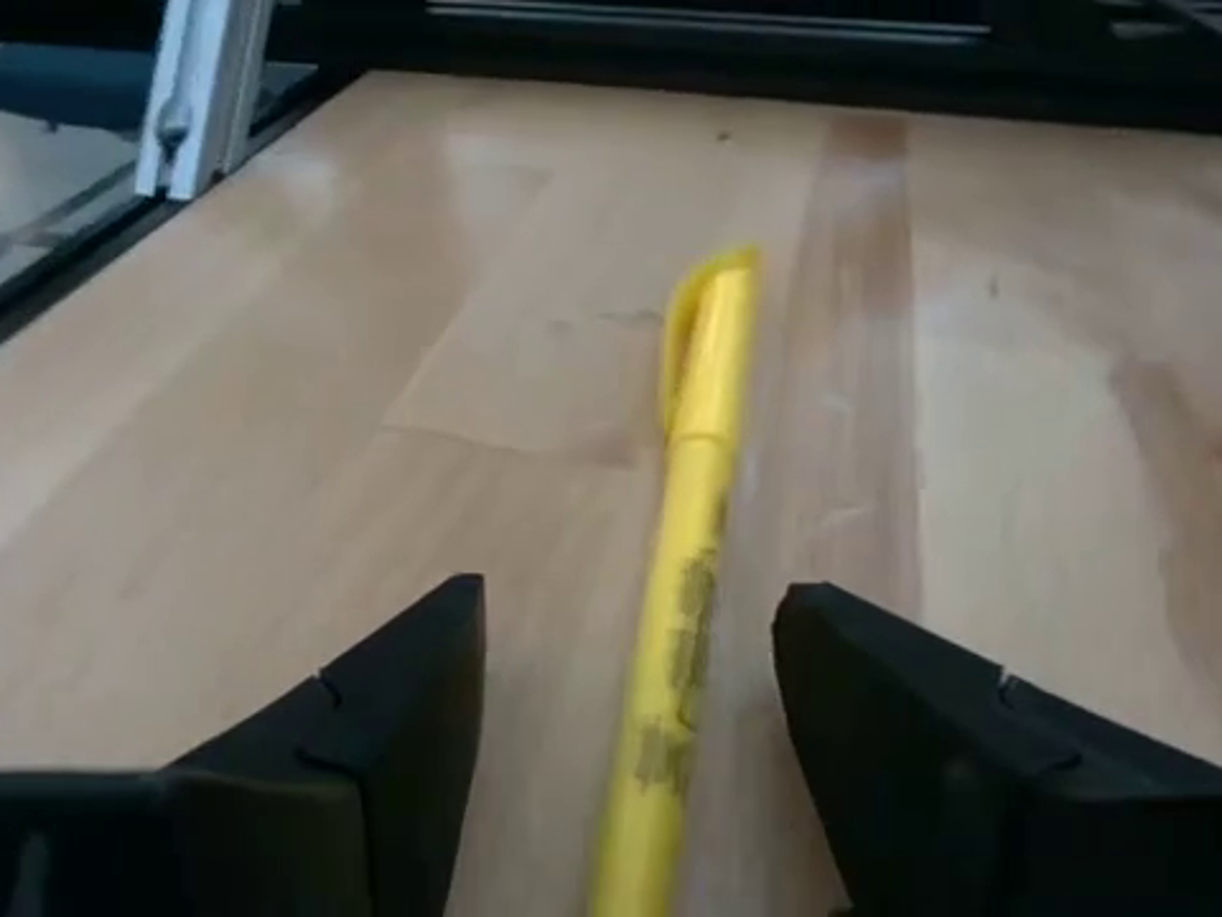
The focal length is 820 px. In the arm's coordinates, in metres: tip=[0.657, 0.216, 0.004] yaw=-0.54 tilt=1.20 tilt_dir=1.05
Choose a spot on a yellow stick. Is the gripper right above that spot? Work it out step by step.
Yellow stick: pixel (714, 383)
Spot straight below the gripper: (627, 620)
Offset right in the image ≈ 0.018 m
Offset up in the image ≈ 0.042 m
Image right, in the arm's axes = (cos(yaw), sin(yaw)) = (cos(-0.54), sin(-0.54)) = (0.858, -0.514)
Image up, in the arm's axes = (-sin(yaw), cos(yaw)) = (0.514, 0.858)
Move = offset right × image right + offset up × image up = 0.018 × (0.858, -0.514) + 0.042 × (0.514, 0.858) = (0.037, 0.027) m
Target = tip + move = (0.657, 0.216) + (0.037, 0.027) = (0.694, 0.243) m
Length of the move = √(0.037² + 0.027²) = 0.046 m
Lined up (within 0.02 m)? 0.046 ≥ 0.02, so no
